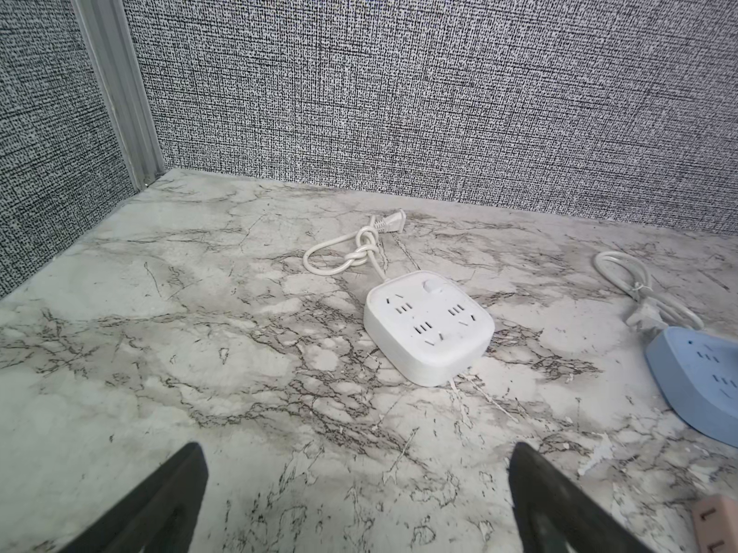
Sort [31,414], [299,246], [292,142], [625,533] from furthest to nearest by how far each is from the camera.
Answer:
[292,142], [299,246], [31,414], [625,533]

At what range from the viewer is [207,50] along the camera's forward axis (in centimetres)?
45.3

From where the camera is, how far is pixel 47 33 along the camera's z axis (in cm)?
35.7

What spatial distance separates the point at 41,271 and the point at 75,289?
5.1 centimetres

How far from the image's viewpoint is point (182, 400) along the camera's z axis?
0.715ft

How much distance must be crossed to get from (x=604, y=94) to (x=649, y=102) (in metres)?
0.075

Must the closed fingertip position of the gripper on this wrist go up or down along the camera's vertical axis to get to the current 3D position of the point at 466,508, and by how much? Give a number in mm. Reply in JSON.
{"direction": "down", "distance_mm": 84}

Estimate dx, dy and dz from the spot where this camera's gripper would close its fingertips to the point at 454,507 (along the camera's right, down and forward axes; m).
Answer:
(0.058, 0.083, 0.101)

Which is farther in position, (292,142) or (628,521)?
(292,142)

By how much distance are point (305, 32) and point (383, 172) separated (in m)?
0.224

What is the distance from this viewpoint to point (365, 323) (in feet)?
0.943

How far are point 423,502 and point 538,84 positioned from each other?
1.810 ft

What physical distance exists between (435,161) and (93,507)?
564mm

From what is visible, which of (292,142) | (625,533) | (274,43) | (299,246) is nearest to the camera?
(625,533)

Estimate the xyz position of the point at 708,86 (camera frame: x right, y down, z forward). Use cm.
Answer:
(50.9, -26.9, 49.7)

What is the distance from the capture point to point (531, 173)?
0.563 metres

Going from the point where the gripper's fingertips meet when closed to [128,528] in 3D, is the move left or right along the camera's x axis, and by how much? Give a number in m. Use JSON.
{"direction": "left", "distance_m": 0.044}

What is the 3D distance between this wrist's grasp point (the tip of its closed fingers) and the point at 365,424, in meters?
0.141

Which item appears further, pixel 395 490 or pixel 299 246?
pixel 299 246

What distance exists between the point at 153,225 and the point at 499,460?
0.434 meters

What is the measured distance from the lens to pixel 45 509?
0.530 ft

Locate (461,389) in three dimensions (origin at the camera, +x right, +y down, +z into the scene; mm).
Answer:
(77, 88, 260)

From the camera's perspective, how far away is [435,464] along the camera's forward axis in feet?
0.694

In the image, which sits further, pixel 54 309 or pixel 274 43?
pixel 274 43

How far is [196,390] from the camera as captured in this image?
226 mm

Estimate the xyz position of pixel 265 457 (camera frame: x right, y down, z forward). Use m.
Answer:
(-0.069, 0.112, 0.199)

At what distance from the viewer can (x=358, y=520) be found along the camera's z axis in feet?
0.593
